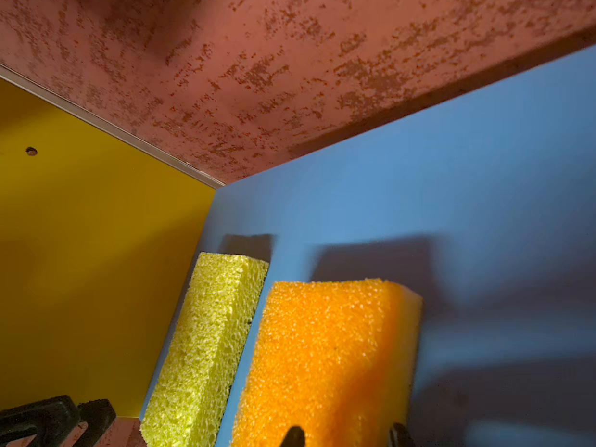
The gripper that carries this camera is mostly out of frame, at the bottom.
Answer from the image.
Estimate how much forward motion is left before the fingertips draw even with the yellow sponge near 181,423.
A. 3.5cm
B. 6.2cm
B

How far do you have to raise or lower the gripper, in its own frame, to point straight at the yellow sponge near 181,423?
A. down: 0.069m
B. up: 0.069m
A

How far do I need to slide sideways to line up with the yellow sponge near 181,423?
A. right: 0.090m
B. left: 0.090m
B

